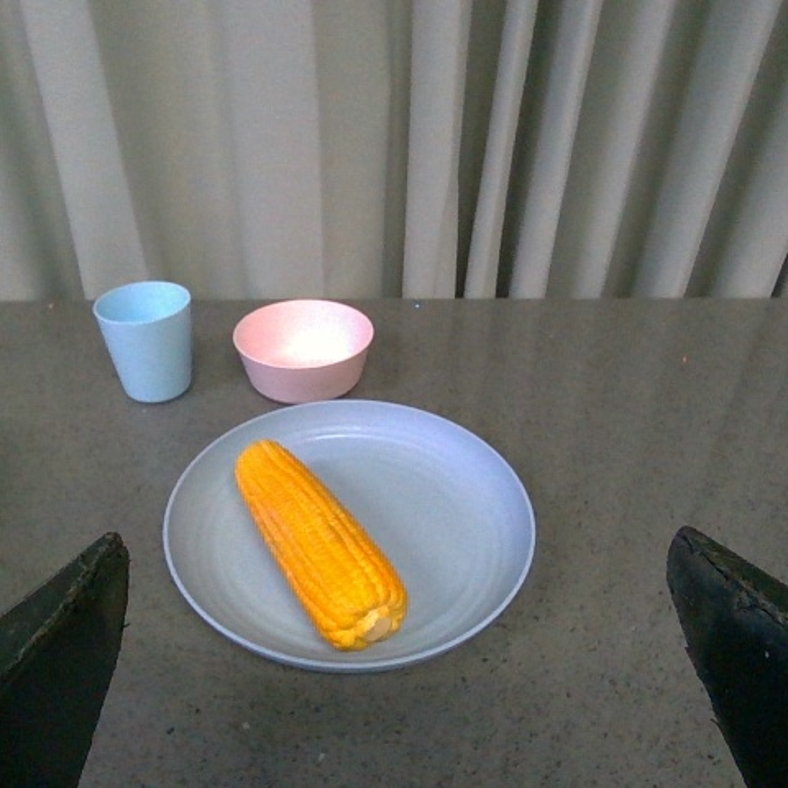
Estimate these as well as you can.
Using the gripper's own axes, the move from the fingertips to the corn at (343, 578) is 1 centimetre left, 18 centimetres down and 17 centimetres forward.
